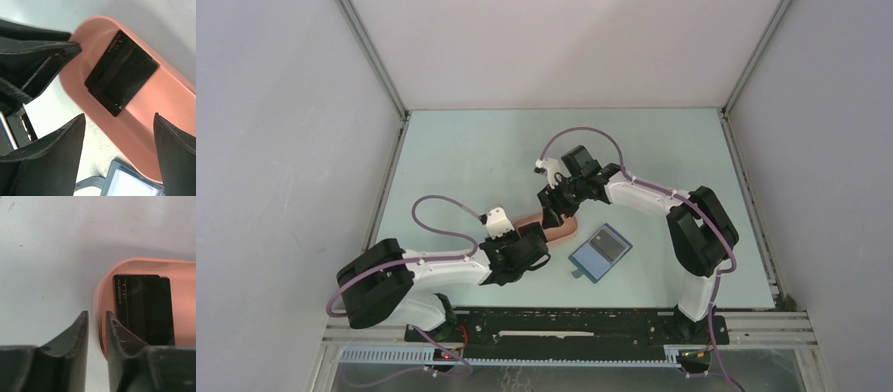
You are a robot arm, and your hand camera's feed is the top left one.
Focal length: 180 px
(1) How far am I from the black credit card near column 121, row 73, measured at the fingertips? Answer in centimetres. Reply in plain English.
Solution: 8.3 centimetres.
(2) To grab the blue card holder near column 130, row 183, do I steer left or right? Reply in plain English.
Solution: Easy: right.
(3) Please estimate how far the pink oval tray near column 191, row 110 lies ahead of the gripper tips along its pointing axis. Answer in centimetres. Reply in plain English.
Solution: 3.1 centimetres ahead.
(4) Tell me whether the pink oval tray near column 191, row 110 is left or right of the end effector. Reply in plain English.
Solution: The pink oval tray near column 191, row 110? right.
